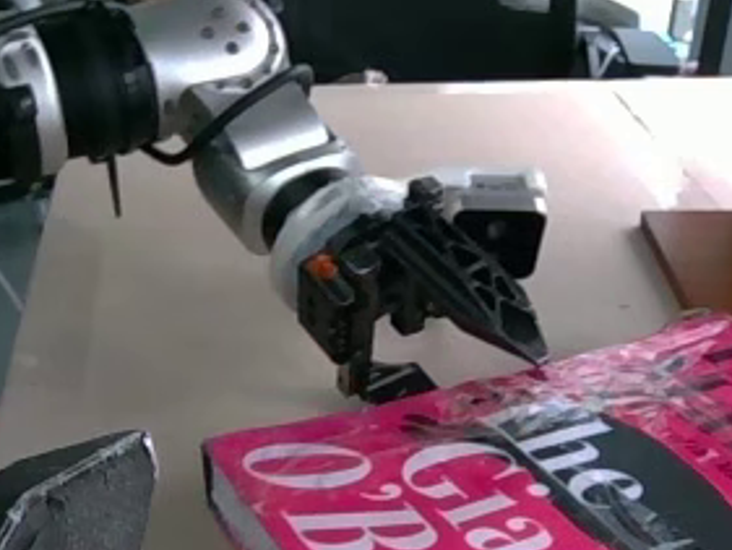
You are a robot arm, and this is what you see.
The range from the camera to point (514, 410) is 333 millimeters.
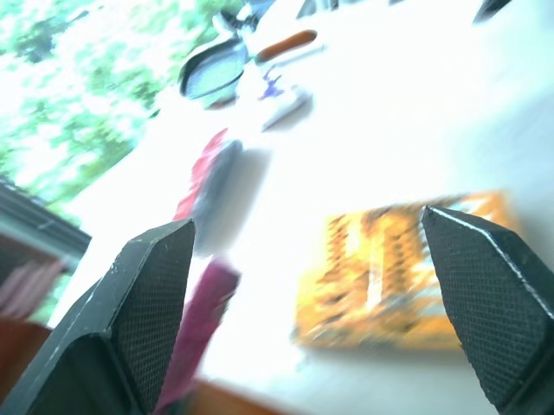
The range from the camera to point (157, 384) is 73 millimeters.
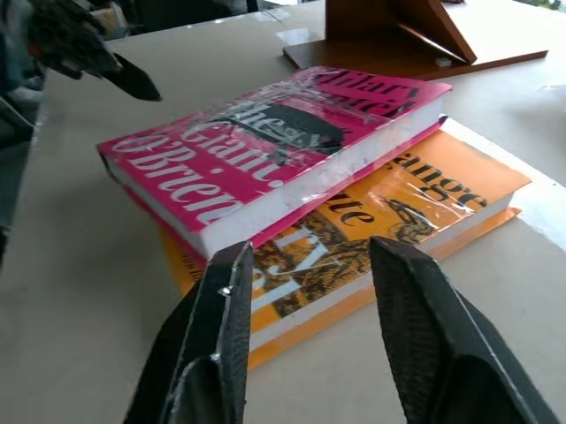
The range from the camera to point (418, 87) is 249 millimeters.
